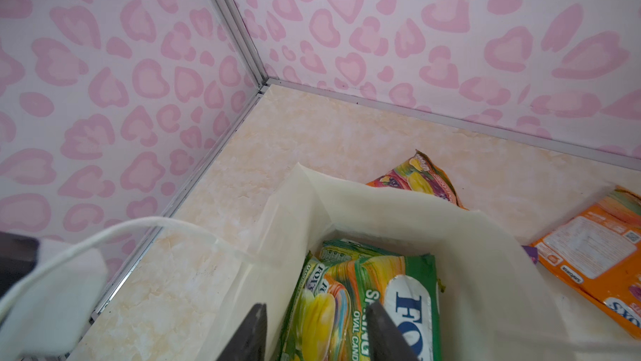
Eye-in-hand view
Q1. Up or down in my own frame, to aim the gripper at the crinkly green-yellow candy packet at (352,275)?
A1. down

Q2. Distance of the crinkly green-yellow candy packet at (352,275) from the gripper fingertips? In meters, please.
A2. 0.128 m

